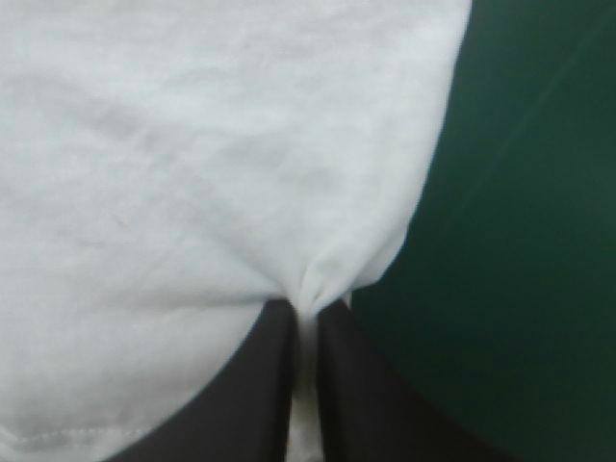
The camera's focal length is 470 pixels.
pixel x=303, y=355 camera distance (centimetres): 12
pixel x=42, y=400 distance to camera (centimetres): 12
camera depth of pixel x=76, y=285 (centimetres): 12
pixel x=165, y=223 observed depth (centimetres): 13
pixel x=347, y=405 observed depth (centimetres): 7
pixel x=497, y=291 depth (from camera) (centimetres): 12
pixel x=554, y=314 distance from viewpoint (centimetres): 12
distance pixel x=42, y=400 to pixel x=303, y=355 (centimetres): 7
